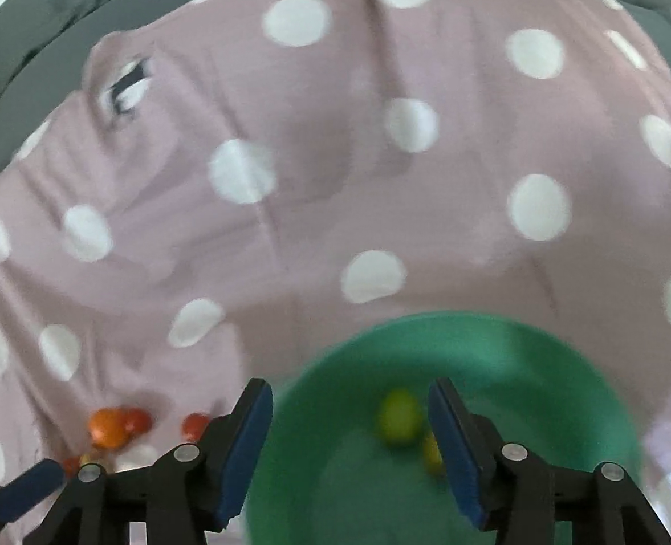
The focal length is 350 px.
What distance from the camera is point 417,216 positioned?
379 millimetres

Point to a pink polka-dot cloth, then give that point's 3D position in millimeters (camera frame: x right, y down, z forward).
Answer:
(297, 143), at (-40, -134, 346)

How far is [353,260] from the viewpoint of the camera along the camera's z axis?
39.0 cm

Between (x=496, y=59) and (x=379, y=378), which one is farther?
(x=496, y=59)

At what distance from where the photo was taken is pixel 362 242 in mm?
390

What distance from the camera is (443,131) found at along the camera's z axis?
366mm

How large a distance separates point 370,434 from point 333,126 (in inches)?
11.68

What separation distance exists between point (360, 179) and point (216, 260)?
18.1 cm

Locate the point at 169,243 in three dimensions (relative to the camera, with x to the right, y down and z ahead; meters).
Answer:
(-0.181, -0.033, 0.354)

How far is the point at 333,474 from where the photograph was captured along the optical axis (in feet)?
0.687

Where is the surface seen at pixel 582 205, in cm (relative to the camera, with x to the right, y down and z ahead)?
(24.3, -7.1, 28.3)

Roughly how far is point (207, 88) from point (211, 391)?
0.299m

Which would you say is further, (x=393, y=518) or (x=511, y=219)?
(x=511, y=219)

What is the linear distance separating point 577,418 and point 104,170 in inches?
18.31

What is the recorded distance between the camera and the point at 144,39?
310 millimetres

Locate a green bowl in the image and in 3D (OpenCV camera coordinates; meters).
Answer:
(354, 530), at (0.010, 0.164, 0.180)

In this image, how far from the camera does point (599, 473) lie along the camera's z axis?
2.15 inches

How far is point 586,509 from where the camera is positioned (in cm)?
5.0

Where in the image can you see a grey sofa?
(69, 17)

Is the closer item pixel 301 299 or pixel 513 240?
pixel 513 240
